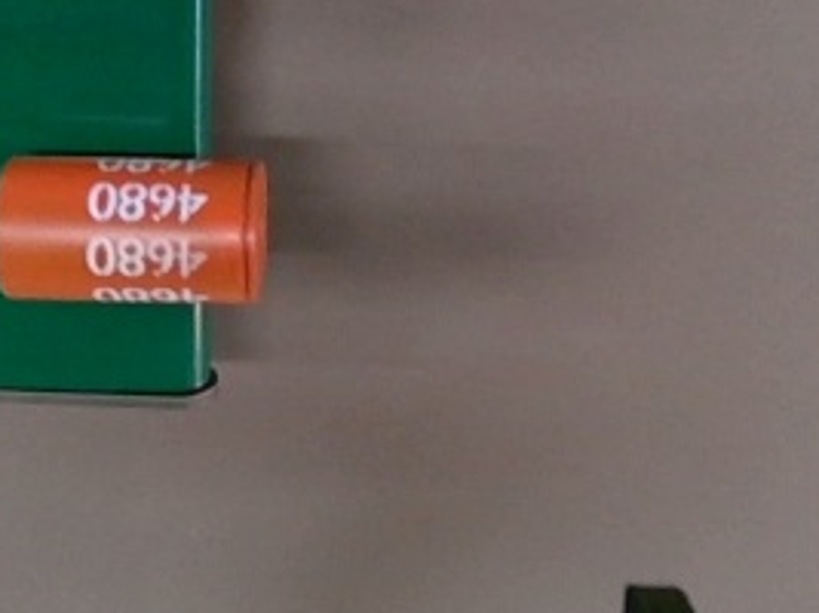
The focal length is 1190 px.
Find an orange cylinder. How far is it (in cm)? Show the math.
Position in the image: (154, 231)
Opposite edges: (128, 160), (128, 301)
Apparent span = 301 - 160 = 141 px
Actual span ~ 4.5 cm
Distance from the camera = focal length * actual span / apparent span = 1190 * 4.5 / 141 = 38.0 cm
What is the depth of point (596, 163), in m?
0.47
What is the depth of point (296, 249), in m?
0.48
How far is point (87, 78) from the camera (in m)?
0.39
